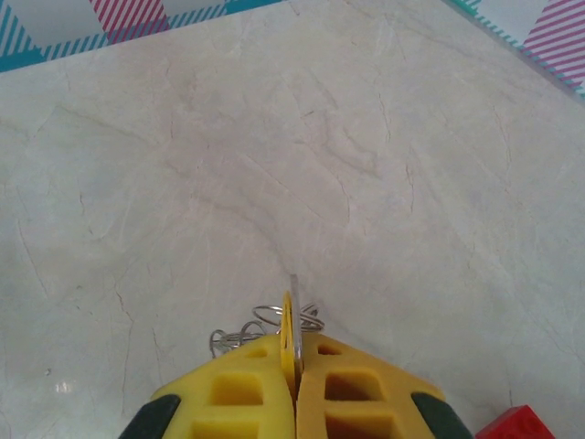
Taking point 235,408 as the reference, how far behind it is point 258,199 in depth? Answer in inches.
approximately 9.9 inches
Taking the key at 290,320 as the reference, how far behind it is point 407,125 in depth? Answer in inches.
approximately 10.8 inches
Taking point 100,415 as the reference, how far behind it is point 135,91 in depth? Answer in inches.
approximately 6.7 inches
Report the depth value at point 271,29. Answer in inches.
approximately 17.9 inches
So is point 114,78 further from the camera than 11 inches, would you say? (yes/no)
yes
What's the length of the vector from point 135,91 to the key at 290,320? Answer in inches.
approximately 15.5 inches
